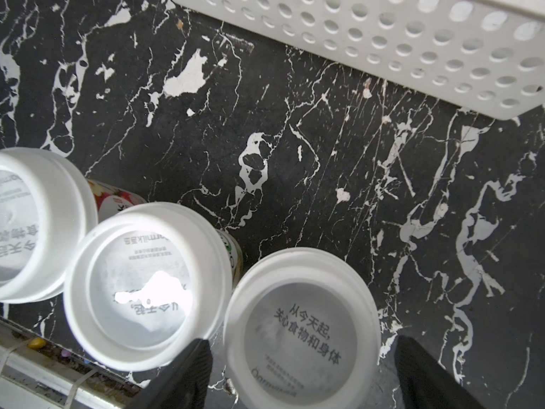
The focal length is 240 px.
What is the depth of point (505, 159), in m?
0.171
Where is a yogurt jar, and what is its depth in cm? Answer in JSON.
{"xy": [301, 315], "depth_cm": 11.1}
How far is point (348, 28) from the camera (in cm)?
13.8
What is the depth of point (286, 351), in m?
0.109
